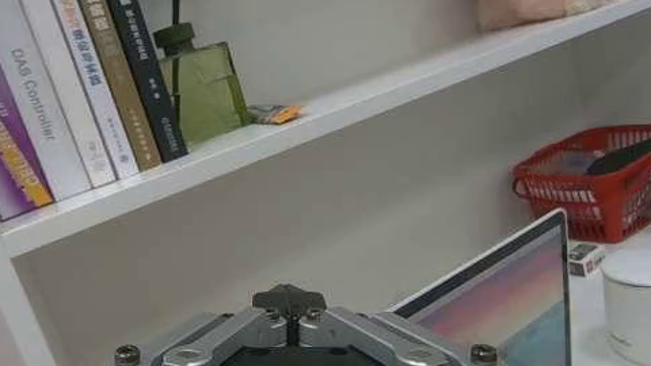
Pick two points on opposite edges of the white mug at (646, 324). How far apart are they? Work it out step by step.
Actual size ≈ 11.7 cm
Edges: (646, 250), (646, 365)
Apparent size = 365 − 250 = 115 px
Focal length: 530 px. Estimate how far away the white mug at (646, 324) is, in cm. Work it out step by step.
Depth = focal length × actual size / apparent size = 530 × 11.7 / 115 = 53.9 cm
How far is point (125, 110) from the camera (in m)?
0.444
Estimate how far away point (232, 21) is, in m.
0.674
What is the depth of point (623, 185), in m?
0.745
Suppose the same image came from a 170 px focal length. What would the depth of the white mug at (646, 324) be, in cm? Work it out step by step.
Depth = focal length × actual size / apparent size = 170 × 11.7 / 115 = 17.3 cm
